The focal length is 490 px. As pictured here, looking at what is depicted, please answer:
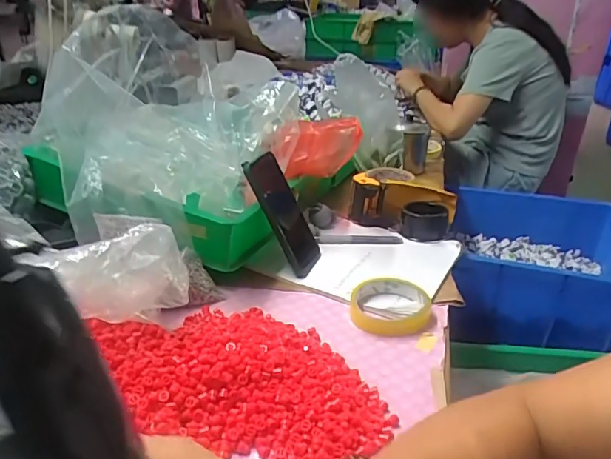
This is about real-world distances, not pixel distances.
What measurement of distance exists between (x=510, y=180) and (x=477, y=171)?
0.132 meters

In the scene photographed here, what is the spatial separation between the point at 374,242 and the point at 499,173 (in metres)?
0.998

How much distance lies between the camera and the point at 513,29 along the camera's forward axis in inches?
71.24

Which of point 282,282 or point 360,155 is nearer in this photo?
point 282,282

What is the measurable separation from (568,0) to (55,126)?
1990 mm

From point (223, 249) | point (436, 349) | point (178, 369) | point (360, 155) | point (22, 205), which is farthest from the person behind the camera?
point (360, 155)

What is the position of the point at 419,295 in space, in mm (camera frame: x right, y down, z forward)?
(142, 82, 608)

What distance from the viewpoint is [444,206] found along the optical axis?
82.5 cm

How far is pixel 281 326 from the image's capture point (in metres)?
0.553

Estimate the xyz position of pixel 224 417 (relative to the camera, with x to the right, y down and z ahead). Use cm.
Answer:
(-7.2, 16.7, 43.7)

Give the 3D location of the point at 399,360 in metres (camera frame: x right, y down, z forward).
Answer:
(0.101, 0.141, 0.526)

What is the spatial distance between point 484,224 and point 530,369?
25.83 inches

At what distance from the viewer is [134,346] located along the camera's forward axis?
0.516 m

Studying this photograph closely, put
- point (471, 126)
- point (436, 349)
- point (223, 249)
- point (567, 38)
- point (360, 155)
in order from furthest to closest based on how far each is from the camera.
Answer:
point (567, 38) → point (471, 126) → point (360, 155) → point (223, 249) → point (436, 349)

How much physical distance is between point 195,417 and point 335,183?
2.150 ft

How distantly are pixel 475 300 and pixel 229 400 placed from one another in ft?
2.550

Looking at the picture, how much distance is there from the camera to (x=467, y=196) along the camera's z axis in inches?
59.77

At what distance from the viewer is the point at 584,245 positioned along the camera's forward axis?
1485mm

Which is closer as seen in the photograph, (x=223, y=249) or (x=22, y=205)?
(x=223, y=249)

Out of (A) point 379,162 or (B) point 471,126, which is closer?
(A) point 379,162

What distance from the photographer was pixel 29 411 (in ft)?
0.427

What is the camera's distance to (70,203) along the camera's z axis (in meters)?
0.607

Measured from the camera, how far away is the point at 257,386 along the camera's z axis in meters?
0.454
